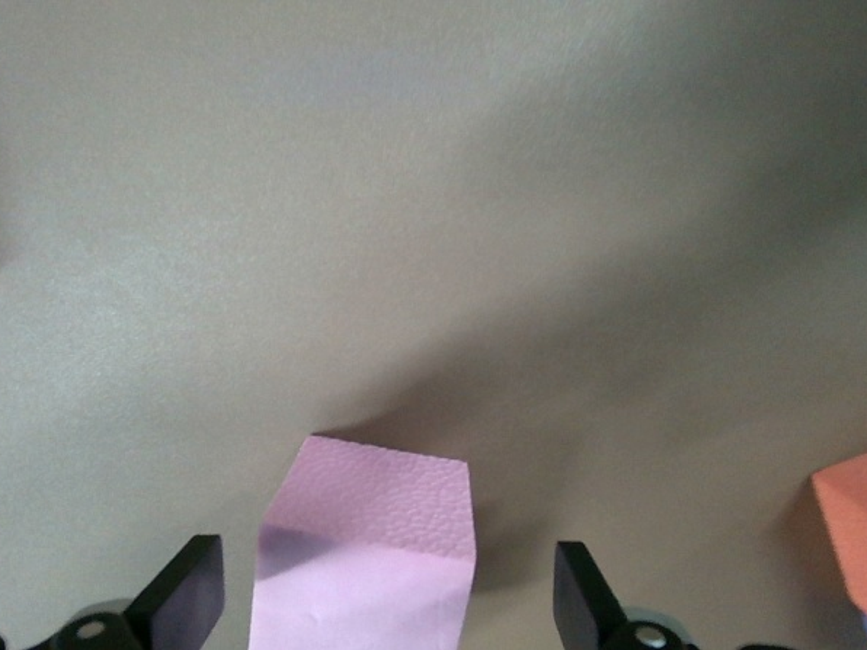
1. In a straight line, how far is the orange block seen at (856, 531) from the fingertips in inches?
It measures 6.1 inches.
